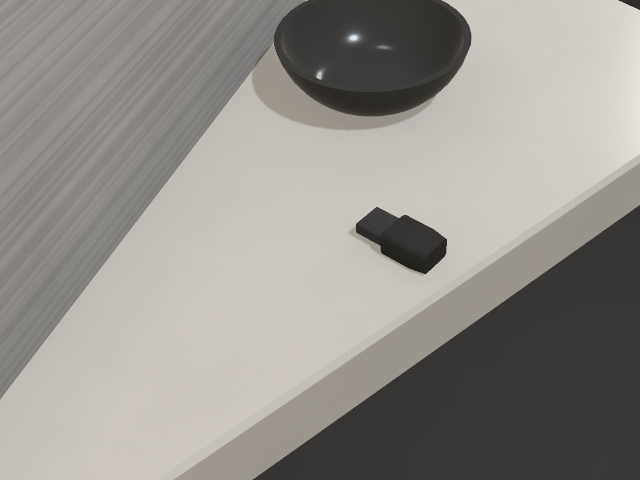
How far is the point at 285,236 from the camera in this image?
361 millimetres

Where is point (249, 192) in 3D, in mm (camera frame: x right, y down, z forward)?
(-27, -18, 379)

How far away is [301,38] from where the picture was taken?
42.6 cm

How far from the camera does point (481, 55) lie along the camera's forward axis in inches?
17.39

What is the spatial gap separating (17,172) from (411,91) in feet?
0.515

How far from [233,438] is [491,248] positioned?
4.57 inches

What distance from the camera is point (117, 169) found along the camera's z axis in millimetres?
348

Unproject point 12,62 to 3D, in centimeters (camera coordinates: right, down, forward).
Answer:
(-8.6, -5.0, 27.9)

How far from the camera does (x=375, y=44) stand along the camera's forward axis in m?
0.439

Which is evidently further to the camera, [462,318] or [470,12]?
[470,12]

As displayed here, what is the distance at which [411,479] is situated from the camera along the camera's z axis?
1273 millimetres

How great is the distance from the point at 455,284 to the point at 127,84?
13.2 centimetres

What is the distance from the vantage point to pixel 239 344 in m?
0.324

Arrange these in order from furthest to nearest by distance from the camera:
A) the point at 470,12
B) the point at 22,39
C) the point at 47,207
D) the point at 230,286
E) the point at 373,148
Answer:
the point at 470,12 > the point at 373,148 > the point at 230,286 > the point at 47,207 > the point at 22,39

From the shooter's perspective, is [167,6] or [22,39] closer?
[22,39]

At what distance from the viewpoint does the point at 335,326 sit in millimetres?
328
